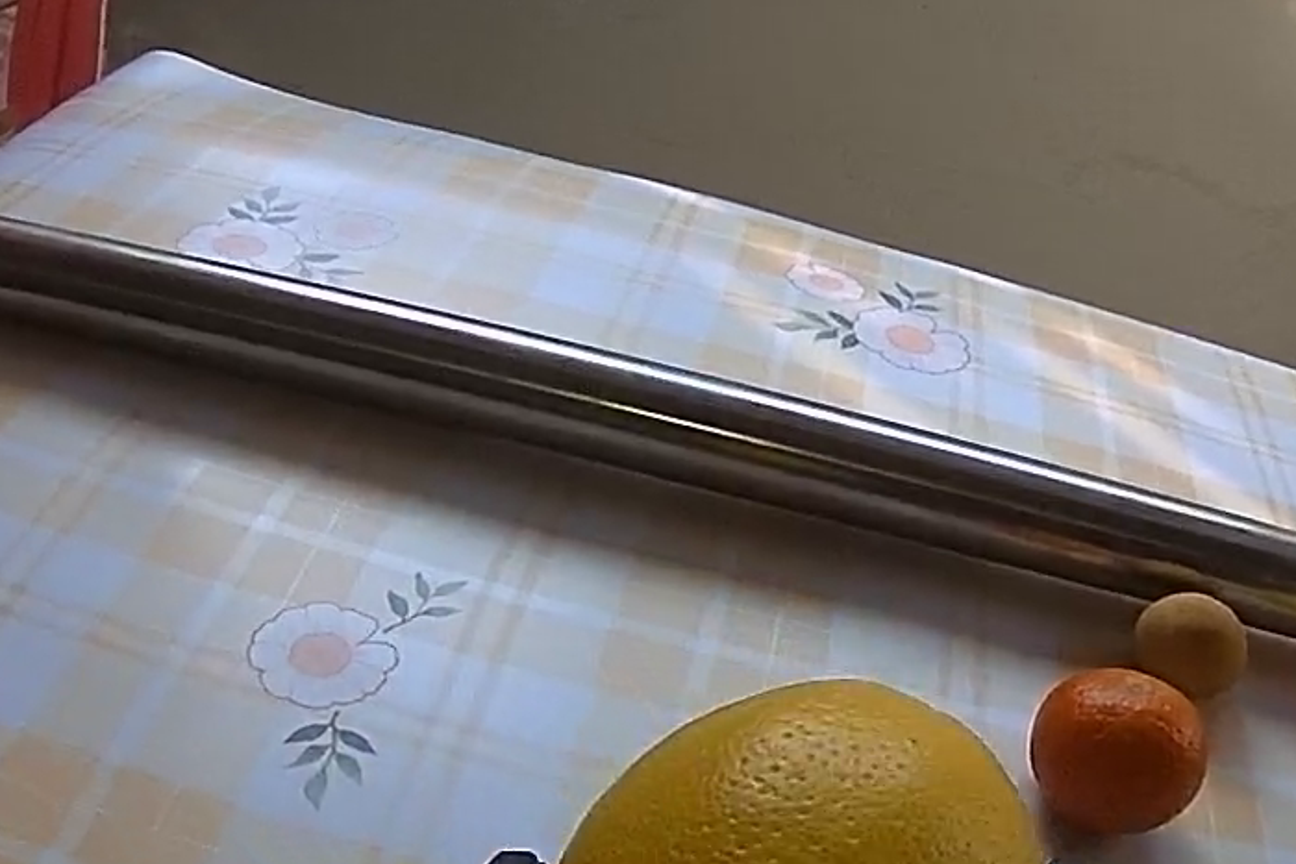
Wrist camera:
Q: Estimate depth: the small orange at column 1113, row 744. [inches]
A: 10.9 in or so.
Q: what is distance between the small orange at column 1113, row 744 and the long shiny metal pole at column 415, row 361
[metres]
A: ~0.191 m
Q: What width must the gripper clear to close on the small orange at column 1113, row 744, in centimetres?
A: Around 3.8 cm, I'd say.
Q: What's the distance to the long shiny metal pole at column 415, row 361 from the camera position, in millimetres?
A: 335 mm.
